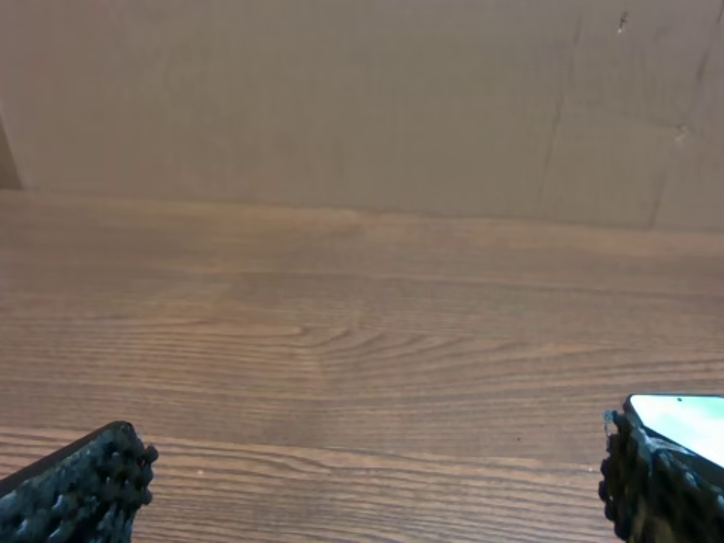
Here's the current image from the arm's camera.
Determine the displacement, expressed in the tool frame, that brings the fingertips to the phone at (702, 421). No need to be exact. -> Go 0.21 meters to the right, 0.16 meters down and 0.18 meters forward.
